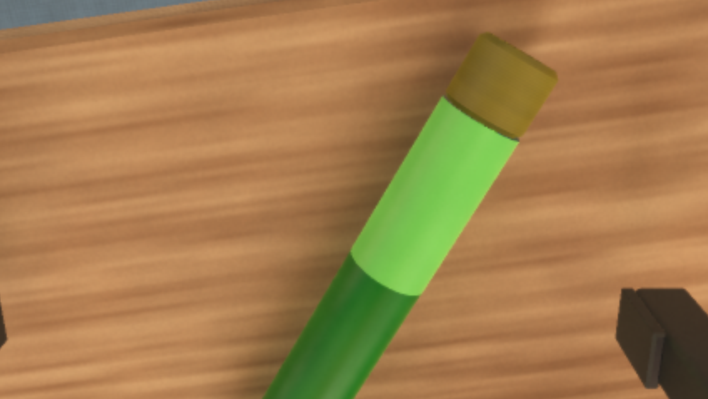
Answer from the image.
Q: How much distance separates the camera from the marker @ [394, 257]?
A: 4.8 in
Q: I'm wondering how far the spot at pixel [586, 286] is from the marker @ [394, 257].
A: 1.7 in
Q: Tell me how far into the scene the spot at pixel [96, 127] sits, measured from the camera.
A: 5.1 in
Q: I want to know how far the spot at pixel [69, 75] is from the spot at pixel [96, 127].
A: 0.4 in
Q: Is the spot at pixel [45, 388] nearer to the point the photo was taken from than the spot at pixel [69, 75]?
A: no
